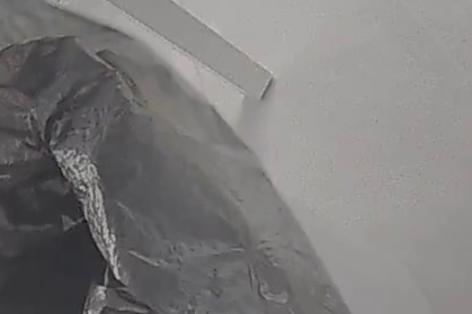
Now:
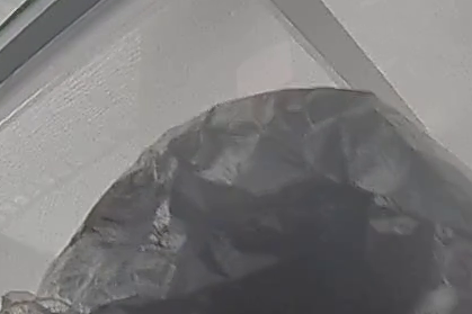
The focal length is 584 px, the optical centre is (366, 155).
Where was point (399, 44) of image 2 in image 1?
out of view
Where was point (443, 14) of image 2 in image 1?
out of view
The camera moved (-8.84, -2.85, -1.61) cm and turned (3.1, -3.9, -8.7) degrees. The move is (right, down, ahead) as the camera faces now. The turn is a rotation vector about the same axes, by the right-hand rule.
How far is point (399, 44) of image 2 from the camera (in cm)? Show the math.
In image 1: out of view, so can't triangulate
Depth by eye ~ 56.1 cm
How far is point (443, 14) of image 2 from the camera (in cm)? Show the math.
In image 1: out of view, so can't triangulate
Depth by eye ~ 55.1 cm
